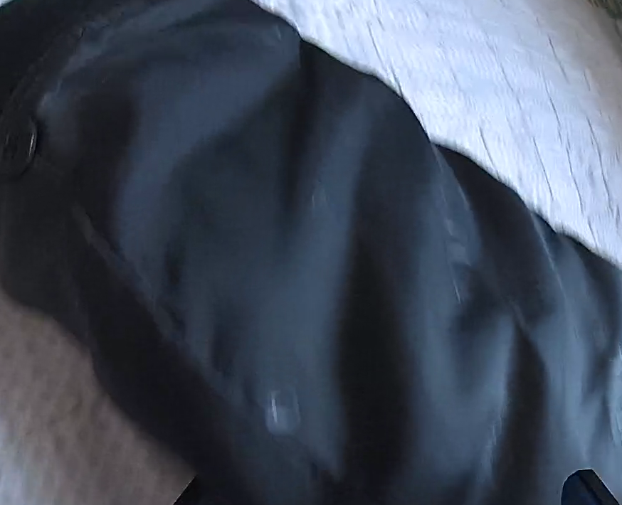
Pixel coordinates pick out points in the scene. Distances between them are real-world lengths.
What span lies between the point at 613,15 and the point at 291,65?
88.4 cm

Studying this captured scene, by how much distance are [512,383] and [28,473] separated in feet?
0.484

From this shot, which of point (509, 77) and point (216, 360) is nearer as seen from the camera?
point (216, 360)

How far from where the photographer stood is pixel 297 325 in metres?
0.094

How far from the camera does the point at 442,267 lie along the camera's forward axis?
0.368 feet

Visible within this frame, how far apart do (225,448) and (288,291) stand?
0.037 metres

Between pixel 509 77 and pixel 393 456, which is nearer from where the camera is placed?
pixel 393 456

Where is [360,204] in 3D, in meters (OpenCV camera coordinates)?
(0.012, -0.012, 0.111)

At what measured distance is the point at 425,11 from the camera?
0.922 feet

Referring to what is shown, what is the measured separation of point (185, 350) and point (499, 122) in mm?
281

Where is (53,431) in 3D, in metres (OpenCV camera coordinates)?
(-0.081, 0.047, 0.109)

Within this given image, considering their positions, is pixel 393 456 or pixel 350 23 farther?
pixel 350 23

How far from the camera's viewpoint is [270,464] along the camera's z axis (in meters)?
0.087

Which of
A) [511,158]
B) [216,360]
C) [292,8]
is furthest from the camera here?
[511,158]

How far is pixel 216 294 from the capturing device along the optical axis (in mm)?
88

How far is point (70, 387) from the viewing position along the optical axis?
4.57 inches

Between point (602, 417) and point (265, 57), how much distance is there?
0.160 m

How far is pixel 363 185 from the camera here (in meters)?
0.113

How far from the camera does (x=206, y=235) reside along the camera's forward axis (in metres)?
0.092

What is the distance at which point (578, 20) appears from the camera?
1.621ft

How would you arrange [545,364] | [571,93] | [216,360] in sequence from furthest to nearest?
1. [571,93]
2. [545,364]
3. [216,360]

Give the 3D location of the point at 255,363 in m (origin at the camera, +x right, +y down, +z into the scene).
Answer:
(-0.012, 0.022, 0.087)

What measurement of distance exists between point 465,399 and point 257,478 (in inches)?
2.12
